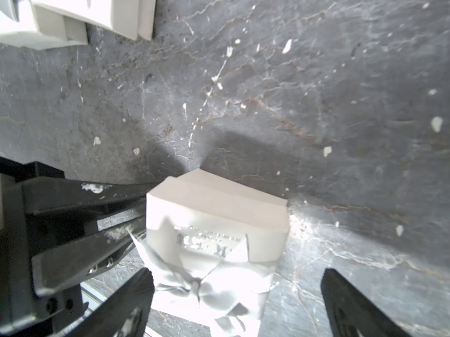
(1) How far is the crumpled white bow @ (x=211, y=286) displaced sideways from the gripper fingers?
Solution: left 0.021 metres
